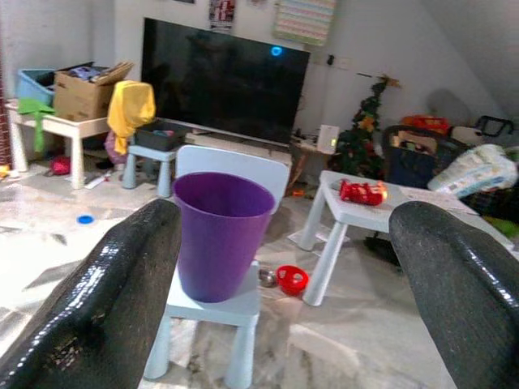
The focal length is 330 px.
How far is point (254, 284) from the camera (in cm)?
100.0
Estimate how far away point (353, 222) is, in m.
1.232
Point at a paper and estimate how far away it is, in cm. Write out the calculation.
Location: (448, 202)
Edges: (400, 189), (468, 206)
Size in pixels = sqrt((468 - 400)^2 + (206 - 189)^2) = 70 px
Physical size ≈ 33.2 cm
Depth = focal length * physical size / size in pixels = 330 * 33.2 / 70 = 156.5 cm
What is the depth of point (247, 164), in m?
1.056
